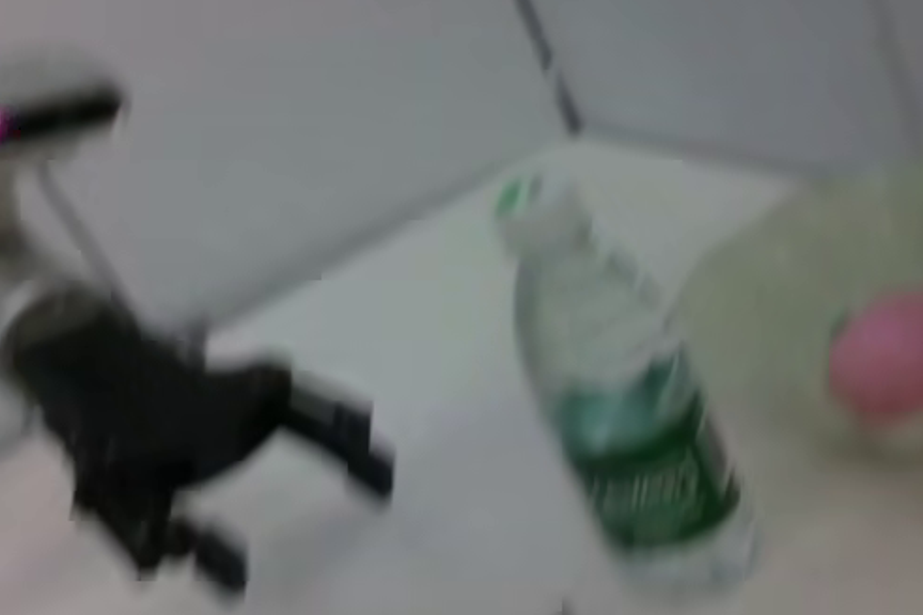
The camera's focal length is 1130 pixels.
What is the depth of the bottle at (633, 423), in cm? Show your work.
True size ≈ 17.4 cm
Opposite edges: (525, 178), (706, 587)
Size in pixels = sqrt((706 - 525)^2 + (587 - 178)^2) = 447 px
Distance from the camera = focal length * true size / size in pixels = 1130 * 17.4 / 447 = 44.0 cm
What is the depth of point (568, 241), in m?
0.393
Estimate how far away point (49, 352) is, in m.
0.465
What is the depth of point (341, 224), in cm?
95.7
